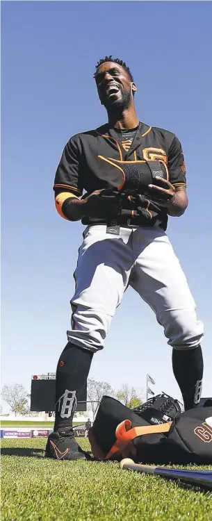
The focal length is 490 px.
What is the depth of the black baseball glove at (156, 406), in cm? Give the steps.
Opposite edges: (144, 419), (177, 399)
Real size: about 23.9 cm
Size in the image = sqrt((177 - 144)^2 + (419 - 399)^2) = 39 px
Depth = focal length * real size / size in the image = 490 * 23.9 / 39 = 300.3 cm
